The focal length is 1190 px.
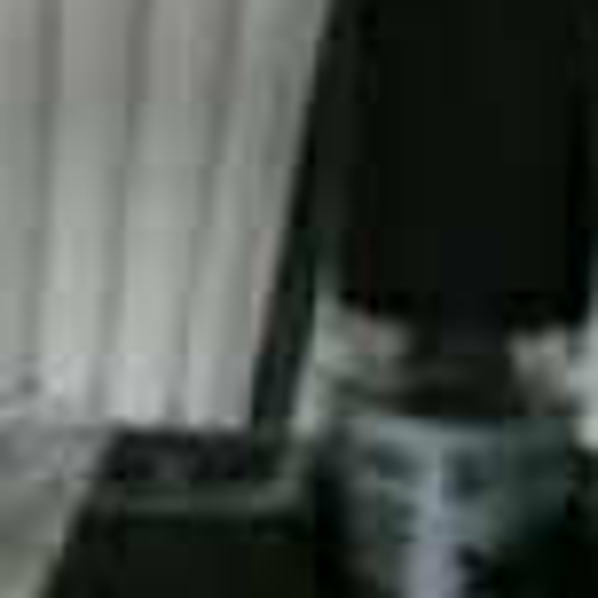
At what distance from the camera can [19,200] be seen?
0.16 m

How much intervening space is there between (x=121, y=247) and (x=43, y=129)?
0.02 metres

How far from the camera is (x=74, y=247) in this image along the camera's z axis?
16.3 cm

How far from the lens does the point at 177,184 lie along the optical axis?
157mm

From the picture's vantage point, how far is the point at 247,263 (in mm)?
159

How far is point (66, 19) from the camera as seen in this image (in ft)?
0.49

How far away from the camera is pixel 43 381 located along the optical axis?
0.17 metres

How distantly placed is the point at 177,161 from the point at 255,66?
0.054 ft

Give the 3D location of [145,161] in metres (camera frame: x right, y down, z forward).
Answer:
(-0.020, -0.018, 0.157)

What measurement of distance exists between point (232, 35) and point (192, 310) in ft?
0.13

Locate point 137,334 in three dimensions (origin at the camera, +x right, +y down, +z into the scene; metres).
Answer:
(-0.022, 0.005, 0.168)

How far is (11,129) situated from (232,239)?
1.20 inches

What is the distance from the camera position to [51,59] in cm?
15.2

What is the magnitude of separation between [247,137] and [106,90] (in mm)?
18

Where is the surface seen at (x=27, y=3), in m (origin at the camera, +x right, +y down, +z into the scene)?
(-0.032, -0.035, 0.149)

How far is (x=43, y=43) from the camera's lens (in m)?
0.15

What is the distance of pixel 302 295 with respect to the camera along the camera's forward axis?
14.8 cm
